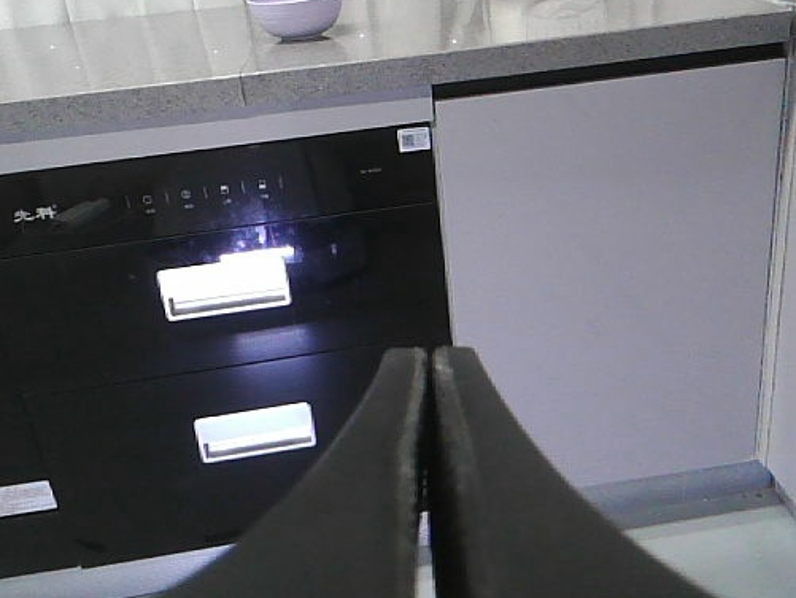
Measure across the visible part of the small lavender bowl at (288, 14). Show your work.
Real span ≈ 11.4 cm
Edge pixels: (256, 19), (340, 8)
Apparent span = √((340 - 256)² + (19 - 8)²) = 85 px
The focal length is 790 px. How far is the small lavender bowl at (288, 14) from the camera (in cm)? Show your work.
Distance from the camera = focal length × real span / apparent span = 790 × 11.4 / 85 = 106.0 cm
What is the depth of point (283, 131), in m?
0.984
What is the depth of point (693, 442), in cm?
125.8
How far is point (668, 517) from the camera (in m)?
1.324
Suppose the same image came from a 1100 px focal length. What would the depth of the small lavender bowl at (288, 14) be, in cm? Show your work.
Distance from the camera = focal length × real span / apparent span = 1100 × 11.4 / 85 = 147.5 cm
